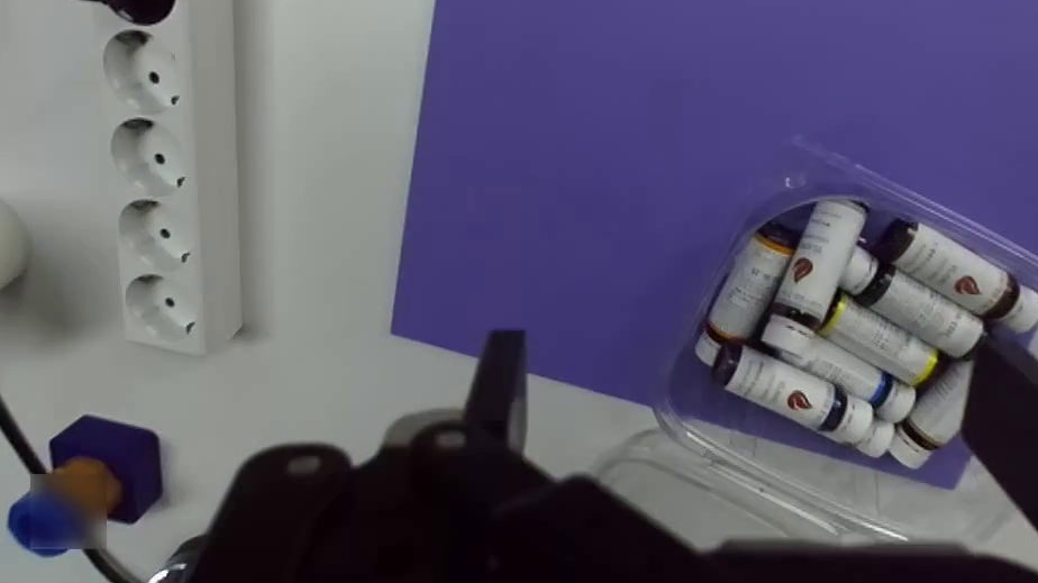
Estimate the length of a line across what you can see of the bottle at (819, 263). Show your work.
Physical size ≈ 5.4 cm
Edges: (799, 309), (847, 200)
Apparent size = sqrt((847 - 799)^2 + (309 - 200)^2) = 119 px
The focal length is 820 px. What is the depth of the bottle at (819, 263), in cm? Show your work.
Depth = focal length * physical size / apparent size = 820 * 5.4 / 119 = 37.2 cm
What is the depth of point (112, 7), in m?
0.368
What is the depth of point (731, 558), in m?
0.096
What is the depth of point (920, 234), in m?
0.376
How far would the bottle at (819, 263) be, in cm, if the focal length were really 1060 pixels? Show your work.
Depth = focal length * physical size / apparent size = 1060 * 5.4 / 119 = 48.1 cm
